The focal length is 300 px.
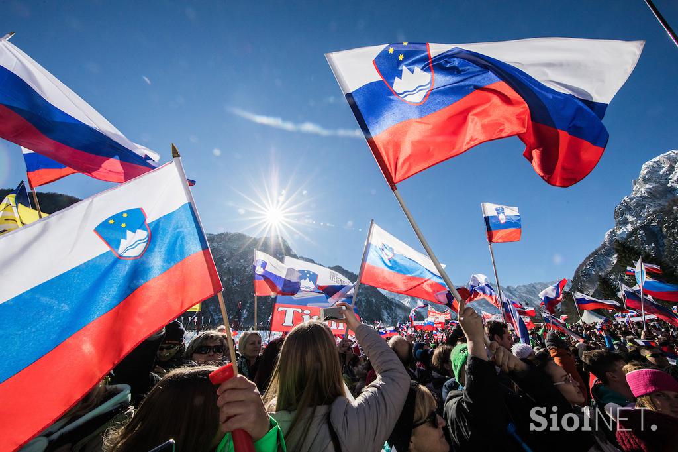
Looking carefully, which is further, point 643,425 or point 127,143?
point 127,143

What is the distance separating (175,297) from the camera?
203cm

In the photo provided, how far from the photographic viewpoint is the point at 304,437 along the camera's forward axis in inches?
57.7

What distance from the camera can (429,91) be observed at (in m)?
3.45

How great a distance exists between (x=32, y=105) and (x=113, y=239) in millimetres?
3153

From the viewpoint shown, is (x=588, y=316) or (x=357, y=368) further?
(x=588, y=316)

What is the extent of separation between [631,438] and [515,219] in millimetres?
6734

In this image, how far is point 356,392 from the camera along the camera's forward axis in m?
4.11

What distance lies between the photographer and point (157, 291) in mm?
2012

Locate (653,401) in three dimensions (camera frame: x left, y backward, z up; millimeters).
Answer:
(-2634, -2529, -1471)

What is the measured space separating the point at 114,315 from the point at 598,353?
14.8ft

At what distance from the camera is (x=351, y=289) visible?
8.90 metres

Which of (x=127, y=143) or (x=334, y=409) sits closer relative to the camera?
(x=334, y=409)

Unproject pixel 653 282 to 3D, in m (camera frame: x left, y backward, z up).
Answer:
(-13.42, -12.88, -2.41)

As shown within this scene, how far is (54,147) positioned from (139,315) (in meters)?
3.27

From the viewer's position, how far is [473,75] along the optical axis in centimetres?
348

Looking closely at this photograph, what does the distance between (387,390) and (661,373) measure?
8.89ft

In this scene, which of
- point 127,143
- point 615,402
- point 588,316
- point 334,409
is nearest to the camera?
point 334,409

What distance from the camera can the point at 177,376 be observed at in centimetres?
157

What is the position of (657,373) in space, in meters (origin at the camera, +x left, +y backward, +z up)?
(-2.73, -2.59, -1.26)

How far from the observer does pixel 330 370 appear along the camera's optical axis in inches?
68.3

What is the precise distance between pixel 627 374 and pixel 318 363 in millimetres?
3043

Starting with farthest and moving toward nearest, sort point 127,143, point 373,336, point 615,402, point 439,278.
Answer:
point 439,278 → point 127,143 → point 615,402 → point 373,336
